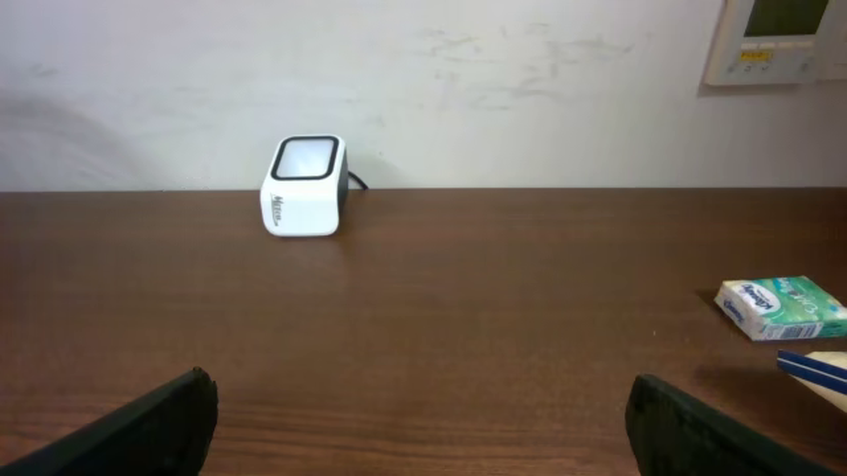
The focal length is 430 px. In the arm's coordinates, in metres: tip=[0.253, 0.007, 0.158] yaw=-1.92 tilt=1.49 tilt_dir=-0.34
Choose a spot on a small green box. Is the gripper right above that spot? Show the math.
Small green box: at (781, 308)
Spot straight below the gripper: below the image
Gap right in the image ≈ 0.278 m
Gap up in the image ≈ 0.202 m
Image right, in the arm's axes = (cos(yaw), sin(yaw)) = (cos(-1.92), sin(-1.92)) = (-0.342, -0.940)
Image up, in the arm's axes = (-sin(yaw), cos(yaw)) = (0.940, -0.342)
Move = gap right · image right + gap up · image up = 0.278 · (-0.342, -0.940) + 0.202 · (0.940, -0.342) = (0.095, -0.330) m
Goal = tip + move = (0.253, 0.007) + (0.095, -0.330) = (0.348, -0.323) m
Distance to move = √(0.095² + (-0.330)²) = 0.343 m
Lined up (within 0.02 m)? 0.343 ≥ 0.02, so no
